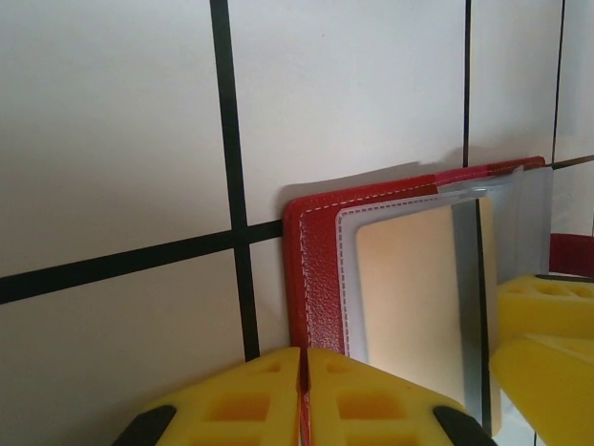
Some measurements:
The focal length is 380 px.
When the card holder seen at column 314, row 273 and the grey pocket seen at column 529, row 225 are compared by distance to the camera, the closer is the card holder.
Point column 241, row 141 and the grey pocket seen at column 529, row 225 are 14.0 centimetres apart.
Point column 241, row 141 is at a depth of 8.0 centimetres.
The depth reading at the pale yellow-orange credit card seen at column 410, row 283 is 10.9 centimetres.
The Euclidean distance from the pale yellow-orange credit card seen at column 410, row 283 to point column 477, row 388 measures 6.1 centimetres.
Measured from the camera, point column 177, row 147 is 7.1 centimetres away.
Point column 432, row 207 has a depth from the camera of 11.3 centimetres.
